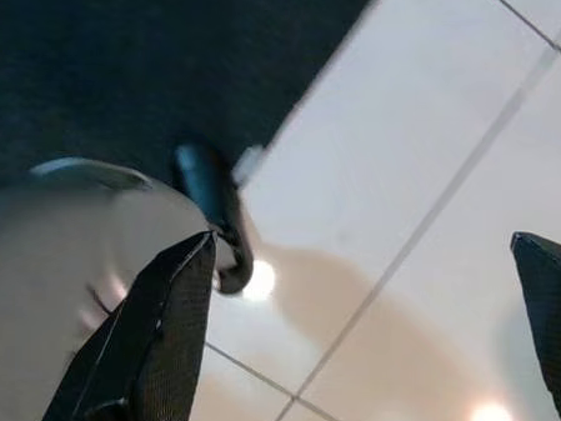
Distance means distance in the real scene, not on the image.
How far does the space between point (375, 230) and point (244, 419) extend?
31.0 centimetres

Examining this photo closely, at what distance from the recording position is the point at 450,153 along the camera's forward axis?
2.135 ft

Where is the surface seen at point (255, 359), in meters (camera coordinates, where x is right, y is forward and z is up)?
(-0.033, 0.695, -0.201)

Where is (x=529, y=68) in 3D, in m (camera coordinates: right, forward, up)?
(0.333, 0.635, 0.191)

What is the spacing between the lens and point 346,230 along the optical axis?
0.666m

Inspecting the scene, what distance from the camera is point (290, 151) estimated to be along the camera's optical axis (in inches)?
25.39

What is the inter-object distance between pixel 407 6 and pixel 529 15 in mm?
167

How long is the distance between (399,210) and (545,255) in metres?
0.581

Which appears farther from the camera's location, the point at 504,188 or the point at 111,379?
the point at 504,188

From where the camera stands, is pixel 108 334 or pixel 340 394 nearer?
pixel 108 334

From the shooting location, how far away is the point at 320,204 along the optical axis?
659mm

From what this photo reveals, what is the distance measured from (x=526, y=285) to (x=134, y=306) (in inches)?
3.14

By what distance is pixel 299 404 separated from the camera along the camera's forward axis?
700 mm

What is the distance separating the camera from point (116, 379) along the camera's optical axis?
0.239ft

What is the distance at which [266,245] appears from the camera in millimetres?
663

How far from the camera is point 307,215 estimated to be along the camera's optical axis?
25.97 inches

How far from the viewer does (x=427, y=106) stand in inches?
25.12

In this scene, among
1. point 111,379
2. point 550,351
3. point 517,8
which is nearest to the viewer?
point 111,379

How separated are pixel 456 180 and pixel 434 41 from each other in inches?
7.30

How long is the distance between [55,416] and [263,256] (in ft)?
1.958

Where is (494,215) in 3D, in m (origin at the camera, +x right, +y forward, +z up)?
(0.294, 0.669, -0.007)

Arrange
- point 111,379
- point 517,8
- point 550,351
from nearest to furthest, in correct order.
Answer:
point 111,379, point 550,351, point 517,8

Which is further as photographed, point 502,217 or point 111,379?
point 502,217
